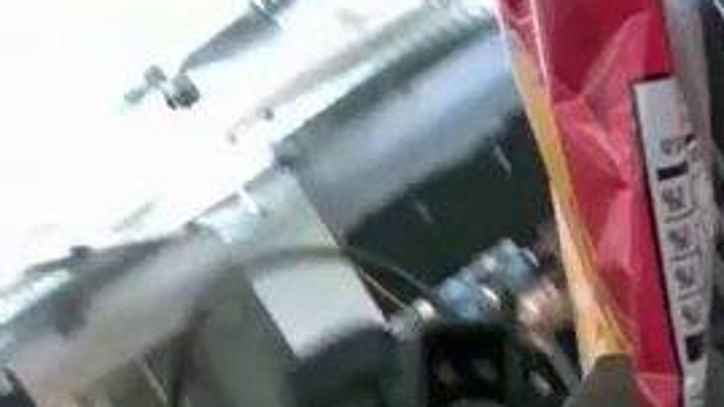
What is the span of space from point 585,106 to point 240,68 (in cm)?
474.4

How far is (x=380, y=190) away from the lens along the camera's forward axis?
472.5 centimetres

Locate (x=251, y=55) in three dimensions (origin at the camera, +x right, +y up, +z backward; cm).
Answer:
(-52.6, 74.9, -469.5)

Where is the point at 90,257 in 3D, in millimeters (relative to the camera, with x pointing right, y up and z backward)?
(-1334, -281, -4814)

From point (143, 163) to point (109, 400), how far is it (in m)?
1.24

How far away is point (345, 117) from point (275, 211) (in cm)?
62.0

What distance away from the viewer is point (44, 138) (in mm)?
4671

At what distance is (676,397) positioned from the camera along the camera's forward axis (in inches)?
3.07

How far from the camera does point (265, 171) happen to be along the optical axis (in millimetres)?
4795

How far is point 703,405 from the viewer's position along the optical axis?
8.0 cm

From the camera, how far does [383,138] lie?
4.70 m

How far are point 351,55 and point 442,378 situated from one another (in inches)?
172.82

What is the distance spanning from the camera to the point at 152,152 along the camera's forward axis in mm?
4817

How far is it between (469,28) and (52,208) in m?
2.38

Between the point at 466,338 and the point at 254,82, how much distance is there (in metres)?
4.44

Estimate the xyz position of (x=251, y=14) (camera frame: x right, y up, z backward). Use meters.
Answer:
(-0.517, 0.938, -4.618)

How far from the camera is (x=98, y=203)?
504.1 cm

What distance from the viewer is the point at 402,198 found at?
4709 millimetres
